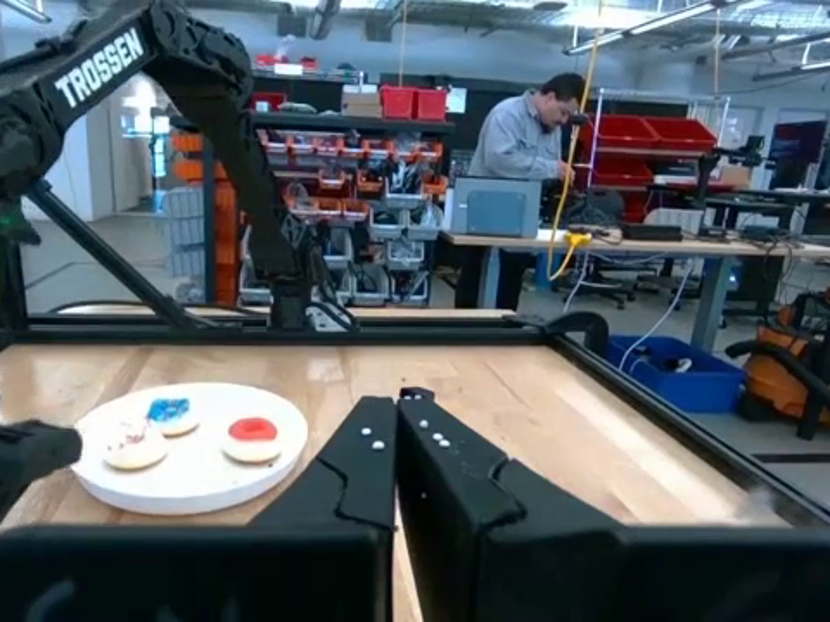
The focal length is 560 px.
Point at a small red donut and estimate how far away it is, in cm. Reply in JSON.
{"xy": [253, 429], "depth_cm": 46.5}
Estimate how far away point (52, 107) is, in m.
0.341
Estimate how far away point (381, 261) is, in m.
2.364
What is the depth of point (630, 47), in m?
4.676
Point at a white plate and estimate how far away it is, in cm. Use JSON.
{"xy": [199, 482], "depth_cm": 41.5}
